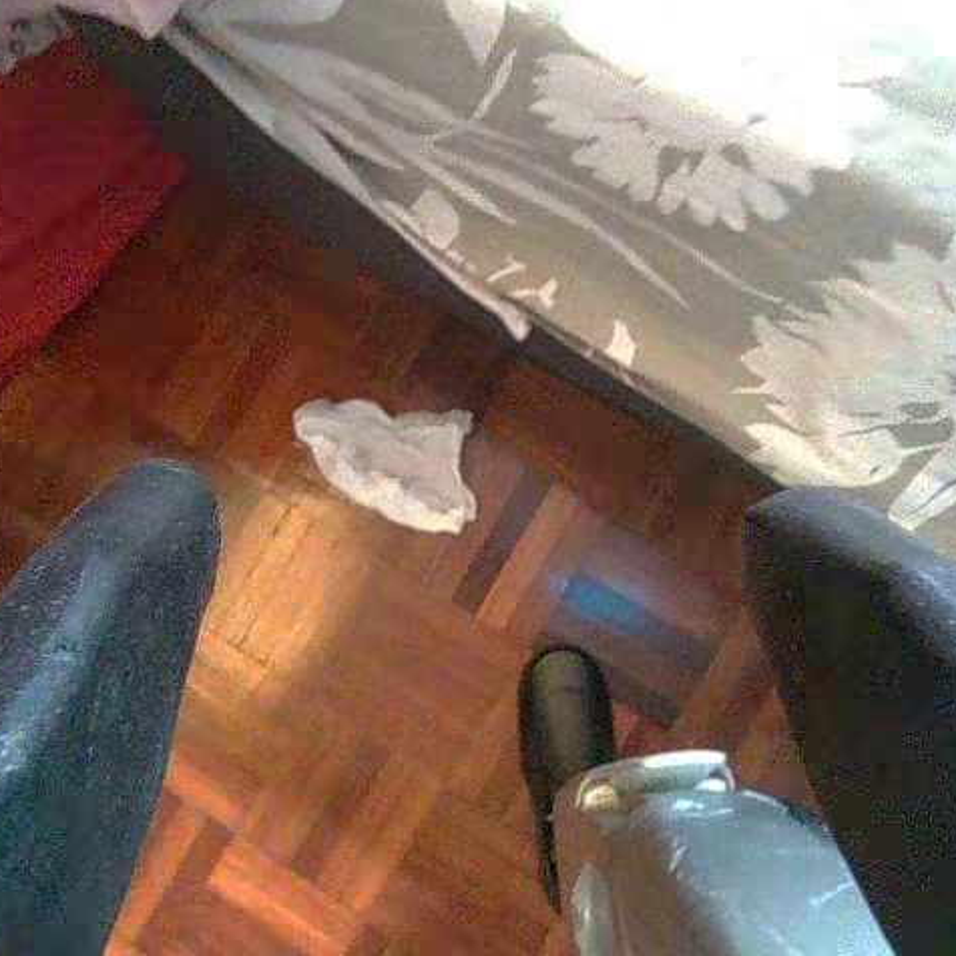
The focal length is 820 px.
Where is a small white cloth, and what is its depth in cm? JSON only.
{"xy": [394, 464], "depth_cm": 67.2}
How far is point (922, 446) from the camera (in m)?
0.34
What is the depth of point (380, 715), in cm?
67.3
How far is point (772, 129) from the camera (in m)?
0.26
